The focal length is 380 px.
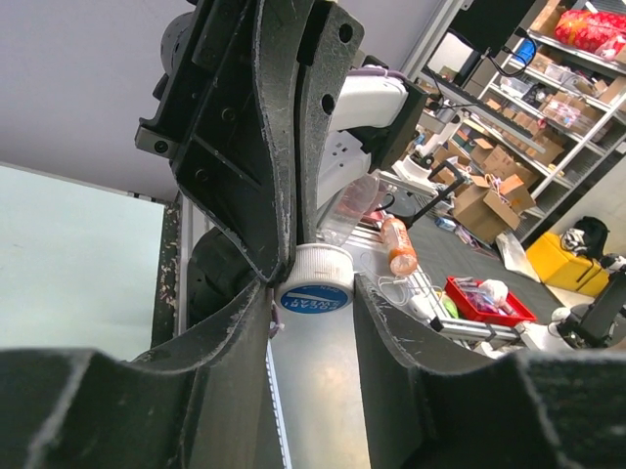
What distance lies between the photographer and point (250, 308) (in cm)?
10.7

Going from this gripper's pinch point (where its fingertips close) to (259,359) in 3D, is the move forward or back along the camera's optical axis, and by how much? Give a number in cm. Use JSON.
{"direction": "back", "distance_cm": 3.0}

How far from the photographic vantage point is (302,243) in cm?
13.9

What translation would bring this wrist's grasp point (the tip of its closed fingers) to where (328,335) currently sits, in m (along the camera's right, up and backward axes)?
(0.021, -0.143, -0.473)

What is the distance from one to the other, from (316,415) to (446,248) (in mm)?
2966

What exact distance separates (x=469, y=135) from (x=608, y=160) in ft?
4.014

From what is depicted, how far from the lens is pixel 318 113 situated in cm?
16.1

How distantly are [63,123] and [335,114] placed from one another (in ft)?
1.662

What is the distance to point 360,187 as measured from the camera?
0.801 metres

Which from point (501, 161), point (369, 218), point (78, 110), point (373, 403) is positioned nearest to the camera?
point (373, 403)

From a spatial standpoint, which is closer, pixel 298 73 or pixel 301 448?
pixel 298 73

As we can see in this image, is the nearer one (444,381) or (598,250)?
(444,381)

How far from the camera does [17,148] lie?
0.626m

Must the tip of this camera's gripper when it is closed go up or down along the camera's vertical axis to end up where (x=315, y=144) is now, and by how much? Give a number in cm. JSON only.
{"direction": "up", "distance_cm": 5.6}

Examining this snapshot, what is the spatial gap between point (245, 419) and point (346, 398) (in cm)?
48.7

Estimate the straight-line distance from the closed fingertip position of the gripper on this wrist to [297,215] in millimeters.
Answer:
27

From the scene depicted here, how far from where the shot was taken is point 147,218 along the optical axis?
63.6cm

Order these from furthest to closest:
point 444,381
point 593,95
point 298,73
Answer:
point 593,95, point 298,73, point 444,381

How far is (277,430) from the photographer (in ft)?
1.492

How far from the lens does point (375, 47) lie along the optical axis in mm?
673

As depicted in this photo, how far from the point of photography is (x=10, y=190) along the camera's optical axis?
544 millimetres

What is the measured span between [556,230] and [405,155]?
2823 millimetres

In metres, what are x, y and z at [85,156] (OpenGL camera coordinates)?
(-0.405, 0.141, -0.664)

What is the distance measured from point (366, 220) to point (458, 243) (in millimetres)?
2715

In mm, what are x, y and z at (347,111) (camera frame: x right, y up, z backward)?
(32, 127, -385)

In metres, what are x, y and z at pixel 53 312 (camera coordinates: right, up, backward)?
(-0.305, -0.087, -0.439)

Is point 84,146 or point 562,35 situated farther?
point 562,35
